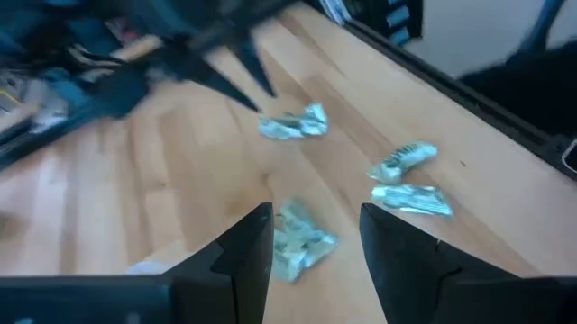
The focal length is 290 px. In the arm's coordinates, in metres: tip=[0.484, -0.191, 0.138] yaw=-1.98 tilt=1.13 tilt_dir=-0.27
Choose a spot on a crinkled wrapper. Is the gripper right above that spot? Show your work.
Crinkled wrapper: at (295, 126)
Where the gripper would land: (355, 309)
Error right in the image ≈ -0.031 m
Error up in the image ≈ 0.162 m
Image right, in the arm's axes = (cos(yaw), sin(yaw)) = (cos(-1.98), sin(-1.98)) = (-0.398, -0.917)
Image up, in the arm's axes = (-sin(yaw), cos(yaw)) = (0.917, -0.398)
Move = error right × image right + error up × image up = -0.031 × (-0.398, -0.917) + 0.162 × (0.917, -0.398) = (0.161, -0.036) m
Goal = tip + move = (0.484, -0.191) + (0.161, -0.036) = (0.645, -0.227) m
Length of the move = √(0.161² + (-0.036)²) = 0.165 m
Lined up (within 0.02 m)? 0.165 ≥ 0.02, so no
